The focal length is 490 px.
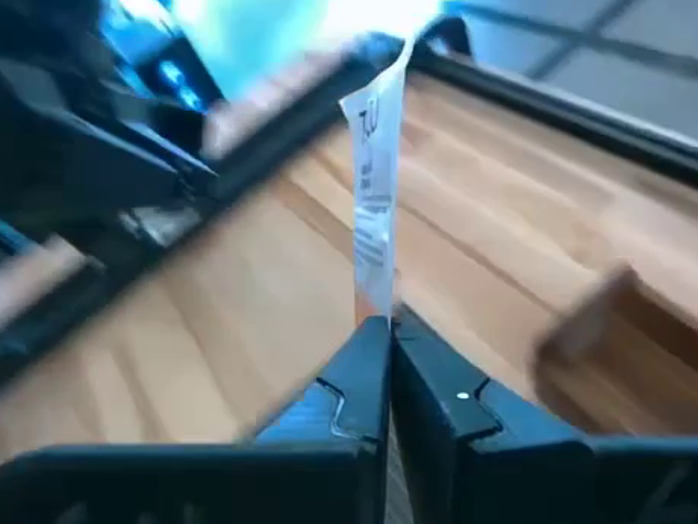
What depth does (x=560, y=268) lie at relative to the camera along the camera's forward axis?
34.9cm

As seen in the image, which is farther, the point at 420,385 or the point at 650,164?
the point at 650,164

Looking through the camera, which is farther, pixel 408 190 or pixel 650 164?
pixel 408 190

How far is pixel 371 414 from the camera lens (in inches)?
2.56

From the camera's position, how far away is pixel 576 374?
0.300 m

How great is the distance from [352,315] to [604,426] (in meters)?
0.187

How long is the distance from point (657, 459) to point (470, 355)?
31.0cm

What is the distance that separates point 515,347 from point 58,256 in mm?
491

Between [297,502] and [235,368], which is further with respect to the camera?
[235,368]

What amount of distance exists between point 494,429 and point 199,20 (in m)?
3.655

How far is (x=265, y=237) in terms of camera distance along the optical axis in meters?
0.475

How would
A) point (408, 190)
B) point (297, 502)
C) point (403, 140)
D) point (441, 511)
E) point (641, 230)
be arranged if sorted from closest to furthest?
1. point (297, 502)
2. point (441, 511)
3. point (641, 230)
4. point (408, 190)
5. point (403, 140)

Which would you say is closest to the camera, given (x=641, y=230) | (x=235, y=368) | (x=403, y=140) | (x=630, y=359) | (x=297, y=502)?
(x=297, y=502)

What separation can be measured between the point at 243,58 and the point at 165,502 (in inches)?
118.05

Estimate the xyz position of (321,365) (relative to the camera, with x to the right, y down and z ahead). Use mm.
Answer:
(-20, 77, 371)

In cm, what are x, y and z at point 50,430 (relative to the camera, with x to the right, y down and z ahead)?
(-25.9, 14.7, 42.7)

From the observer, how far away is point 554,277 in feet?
1.138

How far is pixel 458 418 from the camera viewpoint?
0.214 feet

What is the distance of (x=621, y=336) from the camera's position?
0.292m

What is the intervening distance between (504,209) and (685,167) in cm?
12.6

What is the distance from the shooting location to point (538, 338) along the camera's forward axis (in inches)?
12.83

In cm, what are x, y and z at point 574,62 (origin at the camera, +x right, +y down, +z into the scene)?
(78.2, -68.9, 169.7)

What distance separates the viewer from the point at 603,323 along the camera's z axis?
0.942ft
